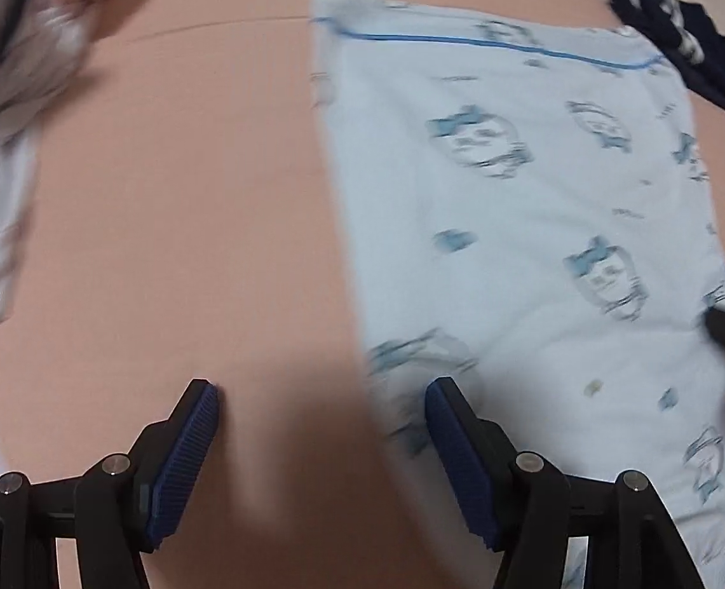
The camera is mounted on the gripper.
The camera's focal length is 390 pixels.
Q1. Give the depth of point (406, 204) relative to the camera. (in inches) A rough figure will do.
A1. Close to 6 inches.

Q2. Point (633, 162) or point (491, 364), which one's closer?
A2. Point (491, 364) is closer to the camera.

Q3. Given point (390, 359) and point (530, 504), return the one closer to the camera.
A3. Point (530, 504) sits closer.

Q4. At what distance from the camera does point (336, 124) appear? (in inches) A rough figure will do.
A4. Its depth is about 6 inches.

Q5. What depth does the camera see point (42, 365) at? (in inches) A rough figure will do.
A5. Estimated at 4 inches.

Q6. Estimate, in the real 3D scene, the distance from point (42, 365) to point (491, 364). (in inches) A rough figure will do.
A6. They're about 7 inches apart.

